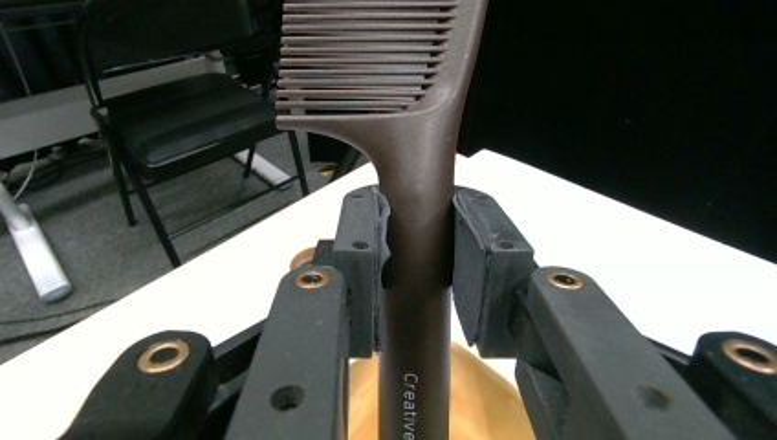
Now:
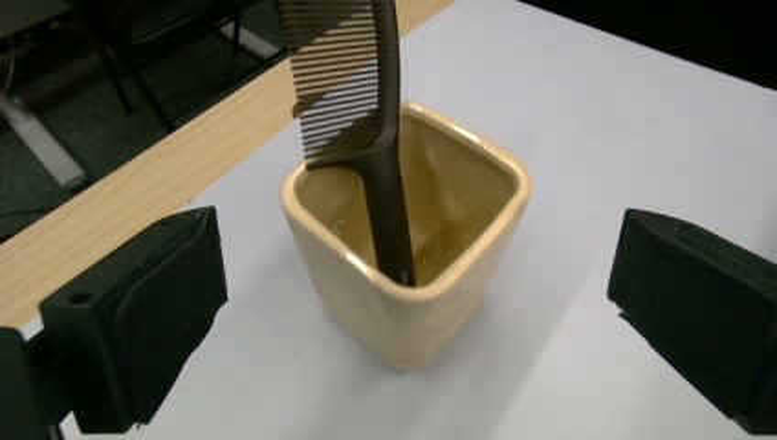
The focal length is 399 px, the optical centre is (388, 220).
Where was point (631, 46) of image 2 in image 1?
[644, 216]
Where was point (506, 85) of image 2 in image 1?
hidden
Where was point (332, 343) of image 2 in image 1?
out of view
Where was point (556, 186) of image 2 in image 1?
hidden
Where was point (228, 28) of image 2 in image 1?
[243, 154]
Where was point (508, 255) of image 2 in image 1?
out of view
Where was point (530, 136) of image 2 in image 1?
hidden
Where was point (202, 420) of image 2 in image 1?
out of view
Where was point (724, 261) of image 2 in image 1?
on the gripper
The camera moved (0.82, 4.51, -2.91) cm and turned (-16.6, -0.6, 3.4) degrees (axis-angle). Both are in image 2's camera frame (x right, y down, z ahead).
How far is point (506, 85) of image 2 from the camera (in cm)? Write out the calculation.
Same point in image 1: hidden, so can't triangulate
Estimated depth ≈ 36.6 cm
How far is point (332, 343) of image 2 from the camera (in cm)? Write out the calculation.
Same point in image 1: out of view, so can't triangulate
Estimated depth ≈ 23.5 cm
